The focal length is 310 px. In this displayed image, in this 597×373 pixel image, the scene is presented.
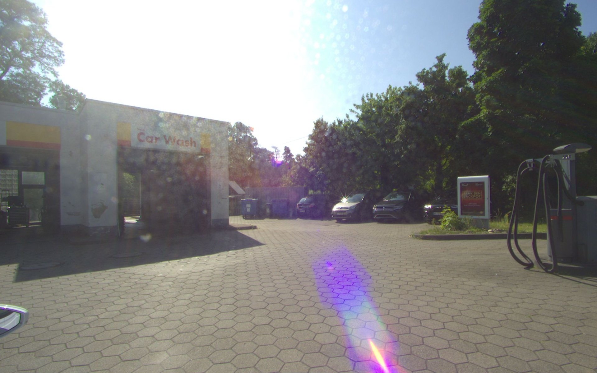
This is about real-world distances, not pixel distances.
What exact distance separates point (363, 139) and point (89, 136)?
16102 millimetres

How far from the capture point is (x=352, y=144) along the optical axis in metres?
22.2

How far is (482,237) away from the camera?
29.0 ft

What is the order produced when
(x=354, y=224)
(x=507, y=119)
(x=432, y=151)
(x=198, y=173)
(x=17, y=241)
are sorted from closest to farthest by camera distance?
1. (x=17, y=241)
2. (x=507, y=119)
3. (x=198, y=173)
4. (x=354, y=224)
5. (x=432, y=151)

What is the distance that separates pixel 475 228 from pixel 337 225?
7.58 metres

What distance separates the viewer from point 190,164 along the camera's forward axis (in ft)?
46.0

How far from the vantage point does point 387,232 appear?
11277 mm

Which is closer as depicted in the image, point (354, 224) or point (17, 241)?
point (17, 241)

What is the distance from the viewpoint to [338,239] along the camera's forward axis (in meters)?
9.65

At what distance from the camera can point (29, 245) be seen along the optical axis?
8867 millimetres

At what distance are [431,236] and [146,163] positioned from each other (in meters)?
11.9

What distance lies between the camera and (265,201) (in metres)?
23.6

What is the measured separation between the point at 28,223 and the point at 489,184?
21177 mm

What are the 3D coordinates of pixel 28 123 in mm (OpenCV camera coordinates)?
(-9517, -2323, 10726)

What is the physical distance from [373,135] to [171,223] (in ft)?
47.1

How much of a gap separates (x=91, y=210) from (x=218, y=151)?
512 cm

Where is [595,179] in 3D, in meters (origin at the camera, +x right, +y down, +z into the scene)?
(15.18, -0.64, 15.60)

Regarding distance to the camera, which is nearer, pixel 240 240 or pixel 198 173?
pixel 240 240

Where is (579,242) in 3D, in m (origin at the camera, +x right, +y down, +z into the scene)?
(4.84, 0.83, 5.26)

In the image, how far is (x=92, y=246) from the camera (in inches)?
337

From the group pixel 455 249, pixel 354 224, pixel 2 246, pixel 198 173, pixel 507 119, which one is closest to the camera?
pixel 455 249

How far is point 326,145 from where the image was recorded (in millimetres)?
24172

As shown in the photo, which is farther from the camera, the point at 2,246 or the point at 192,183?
the point at 192,183
